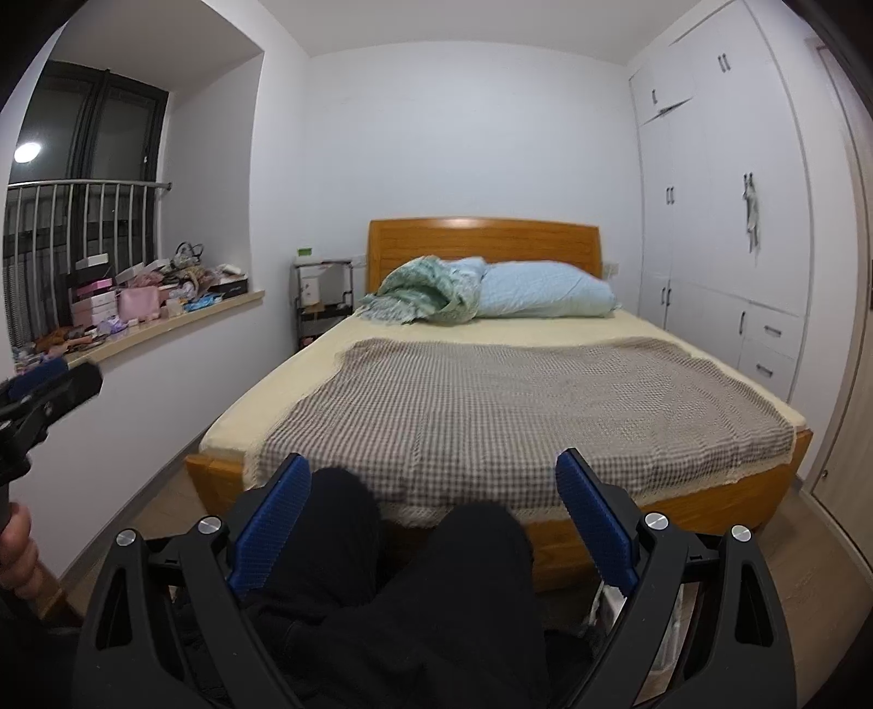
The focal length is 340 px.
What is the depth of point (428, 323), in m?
1.625
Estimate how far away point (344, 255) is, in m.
2.366
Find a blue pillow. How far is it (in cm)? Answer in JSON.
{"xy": [516, 289], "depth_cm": 172.5}
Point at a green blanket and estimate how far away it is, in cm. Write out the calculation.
Location: (431, 289)
Endpoints: (379, 288), (480, 290)
Size in the image = √((480 − 379)² + (290 − 288)²) = 101 px
Real size ≈ 50.9 cm
Depth = focal length × real size ÷ size in the image = 340 × 50.9 ÷ 101 = 171.3 cm
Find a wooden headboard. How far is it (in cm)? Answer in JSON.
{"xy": [447, 237], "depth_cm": 225.4}
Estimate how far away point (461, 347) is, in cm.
121.6
